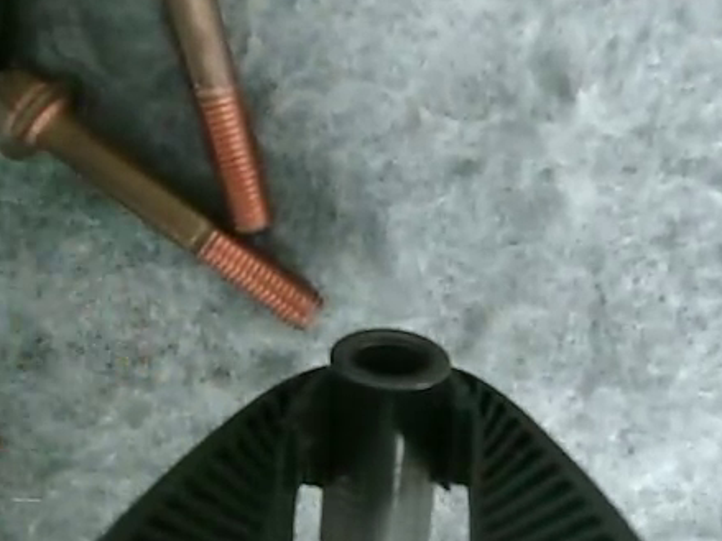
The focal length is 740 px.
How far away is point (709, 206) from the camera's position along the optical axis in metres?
0.14

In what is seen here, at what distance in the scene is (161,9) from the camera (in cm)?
15.0

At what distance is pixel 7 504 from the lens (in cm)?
18.9

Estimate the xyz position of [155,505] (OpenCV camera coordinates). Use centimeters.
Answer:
(-2.4, 2.8, 9.2)

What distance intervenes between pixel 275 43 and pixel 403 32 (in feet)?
0.08

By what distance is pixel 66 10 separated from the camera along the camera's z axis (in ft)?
0.50

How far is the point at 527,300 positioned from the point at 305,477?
6.4 cm

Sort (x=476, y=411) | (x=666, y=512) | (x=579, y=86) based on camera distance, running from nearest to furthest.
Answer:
(x=476, y=411) < (x=579, y=86) < (x=666, y=512)

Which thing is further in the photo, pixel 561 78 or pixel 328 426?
pixel 561 78

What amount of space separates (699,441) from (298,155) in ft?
0.35

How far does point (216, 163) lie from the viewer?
0.15 metres

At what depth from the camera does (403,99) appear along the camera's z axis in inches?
5.78

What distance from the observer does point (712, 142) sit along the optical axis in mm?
140

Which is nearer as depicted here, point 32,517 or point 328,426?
point 328,426

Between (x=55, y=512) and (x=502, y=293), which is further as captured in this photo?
(x=55, y=512)

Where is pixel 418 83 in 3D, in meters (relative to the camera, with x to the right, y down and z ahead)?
(0.011, -0.037, 0.145)

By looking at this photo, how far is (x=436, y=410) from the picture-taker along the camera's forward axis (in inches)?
4.48

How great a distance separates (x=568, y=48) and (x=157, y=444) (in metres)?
0.13

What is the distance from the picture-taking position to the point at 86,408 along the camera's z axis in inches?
7.02

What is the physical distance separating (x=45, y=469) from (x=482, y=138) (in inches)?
5.07

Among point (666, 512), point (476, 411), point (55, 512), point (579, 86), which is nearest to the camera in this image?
point (476, 411)

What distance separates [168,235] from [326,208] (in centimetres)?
3.2

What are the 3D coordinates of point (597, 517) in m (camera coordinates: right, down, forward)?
(0.029, 0.030, 0.090)
